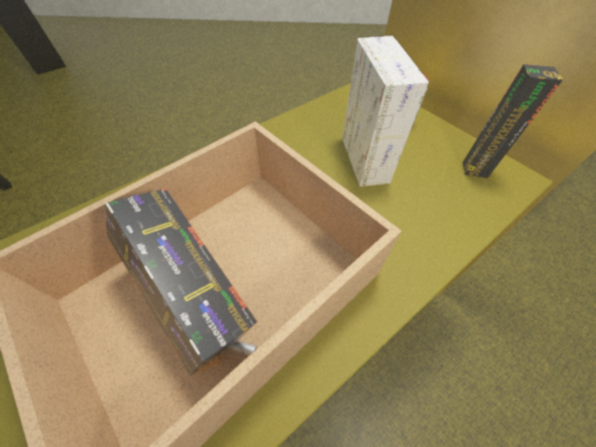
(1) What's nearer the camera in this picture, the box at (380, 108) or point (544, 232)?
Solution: The box at (380, 108).
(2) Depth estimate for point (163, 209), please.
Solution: About 0.36 meters.
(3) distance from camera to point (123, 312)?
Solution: About 0.41 meters.
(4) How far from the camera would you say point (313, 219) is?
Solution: About 0.50 meters.
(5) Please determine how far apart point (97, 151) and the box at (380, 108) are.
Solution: About 1.73 meters.
